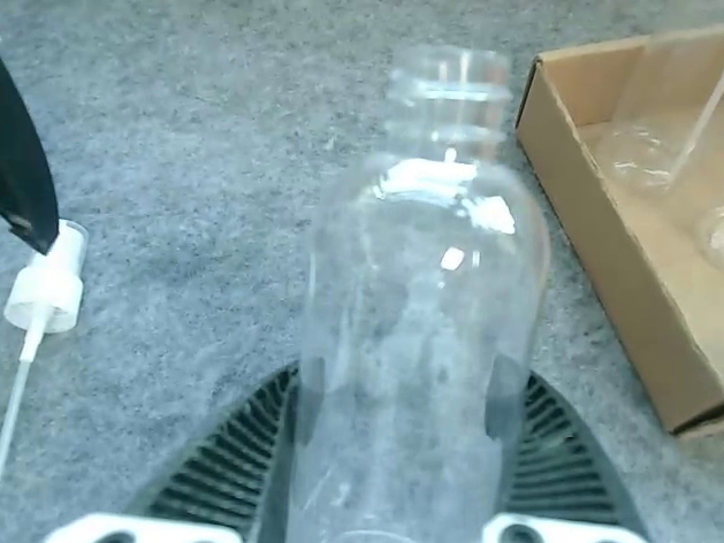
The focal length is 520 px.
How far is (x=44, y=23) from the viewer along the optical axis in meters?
0.31

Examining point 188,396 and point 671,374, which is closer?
point 671,374

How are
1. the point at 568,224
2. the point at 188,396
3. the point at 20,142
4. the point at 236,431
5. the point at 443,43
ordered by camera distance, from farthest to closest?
the point at 443,43 > the point at 568,224 > the point at 188,396 > the point at 20,142 > the point at 236,431

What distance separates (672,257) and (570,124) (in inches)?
2.70

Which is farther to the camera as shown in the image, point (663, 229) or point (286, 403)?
point (663, 229)

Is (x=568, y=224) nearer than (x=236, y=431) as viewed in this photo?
No

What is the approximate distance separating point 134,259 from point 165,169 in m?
0.05

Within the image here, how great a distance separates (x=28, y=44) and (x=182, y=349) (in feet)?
0.75

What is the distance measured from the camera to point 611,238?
18.0 cm

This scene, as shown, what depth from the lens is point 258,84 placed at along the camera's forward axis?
0.899ft

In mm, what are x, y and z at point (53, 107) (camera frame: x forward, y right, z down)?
(271, -158, -84)

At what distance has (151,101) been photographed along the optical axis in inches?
10.64

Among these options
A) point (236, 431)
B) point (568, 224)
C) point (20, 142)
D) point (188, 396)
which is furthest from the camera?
point (568, 224)

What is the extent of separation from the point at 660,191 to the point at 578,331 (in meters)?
0.08

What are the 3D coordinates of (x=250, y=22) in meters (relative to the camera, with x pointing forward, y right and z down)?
(0.304, -0.065, -0.144)

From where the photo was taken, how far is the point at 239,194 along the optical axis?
234 mm

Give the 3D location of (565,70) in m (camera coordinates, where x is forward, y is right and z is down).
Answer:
(0.214, 0.085, -0.083)

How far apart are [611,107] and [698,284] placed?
0.296 ft

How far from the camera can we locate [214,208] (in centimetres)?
23.1

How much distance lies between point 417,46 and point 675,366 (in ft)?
0.69

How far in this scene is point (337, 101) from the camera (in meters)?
0.27

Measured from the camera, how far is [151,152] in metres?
0.25

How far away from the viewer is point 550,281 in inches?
8.04
